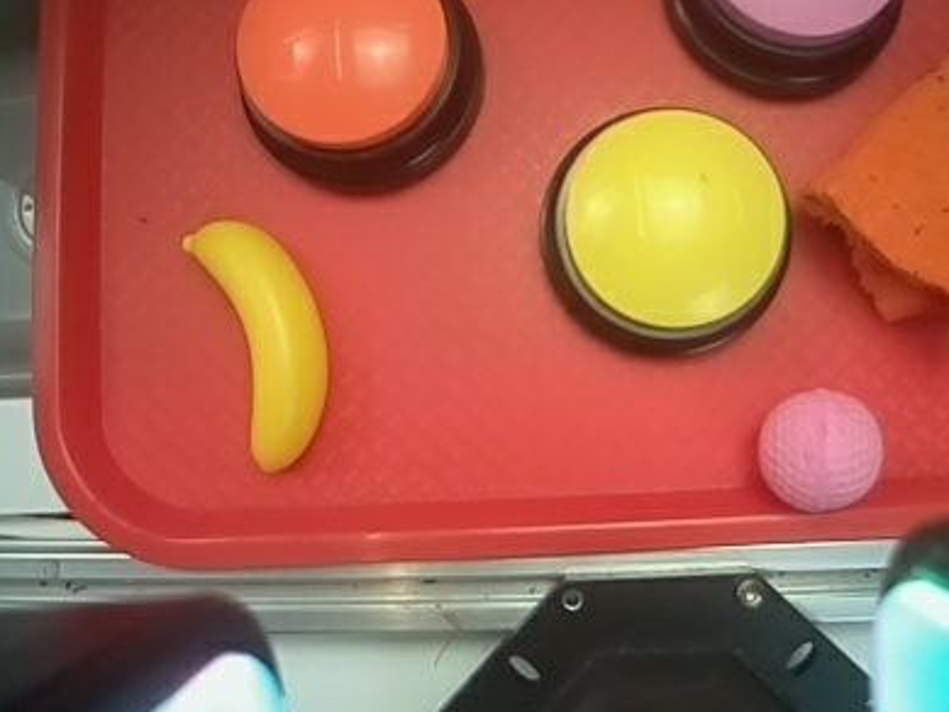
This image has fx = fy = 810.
[request] Would it be a mistake to describe the pink ball as being to the right of the banana in this photo?
[reply] no
[request] Would the pink ball get closer to the centre if the camera's view shifted right?
[reply] yes
[request] Say someone nudges the banana straight toward the middle of the picture. Would it slide left or right?
[reply] right
[request] If you index the photo as a matrix with rows counted from the top, does the banana sit in a later row than the pink ball?
[reply] no
